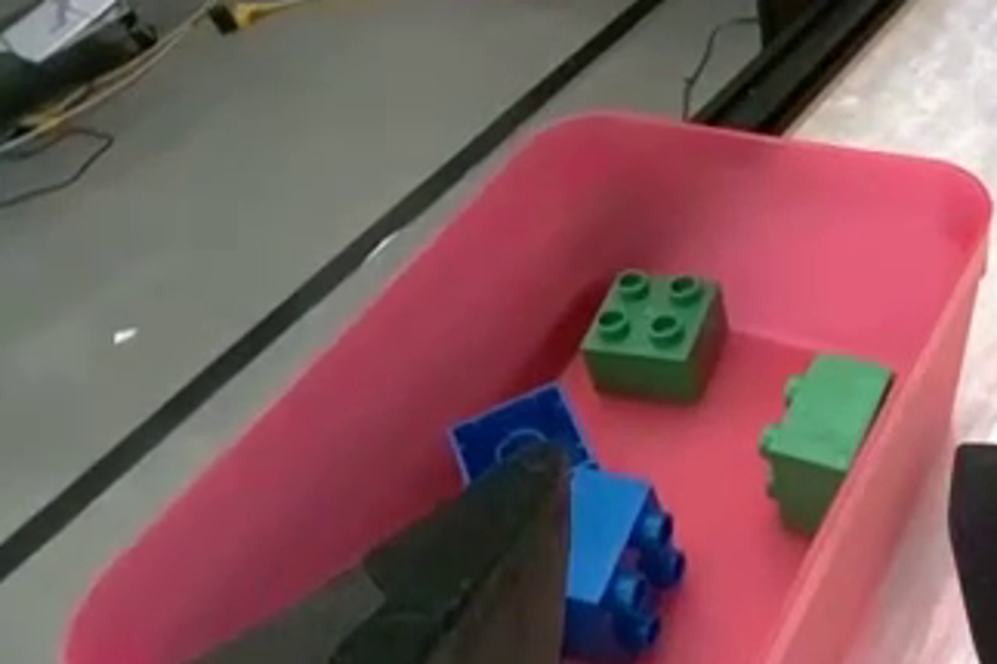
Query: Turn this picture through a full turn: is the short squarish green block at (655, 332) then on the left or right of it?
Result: Right.
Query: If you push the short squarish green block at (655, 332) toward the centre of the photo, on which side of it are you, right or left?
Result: Right.
